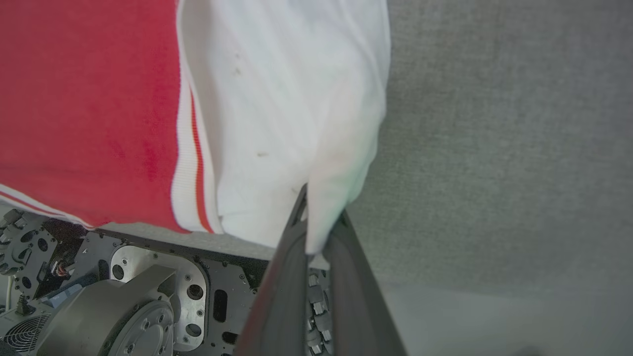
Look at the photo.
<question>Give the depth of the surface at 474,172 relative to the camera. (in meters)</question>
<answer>0.105 metres or so.</answer>
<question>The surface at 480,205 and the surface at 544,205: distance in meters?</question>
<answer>~0.028 metres</answer>
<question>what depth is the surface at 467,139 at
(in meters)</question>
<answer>Looks like 0.101 metres.</answer>
